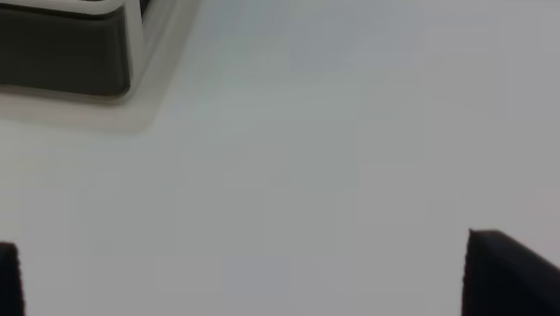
For the fingers to line up with the bottom drawer at (x=51, y=50), the hand should shift 4.7 inches to the left.
Moving straight along its axis, the tool tip reaches the level of the bottom drawer at (x=51, y=50) after 14.2 inches.
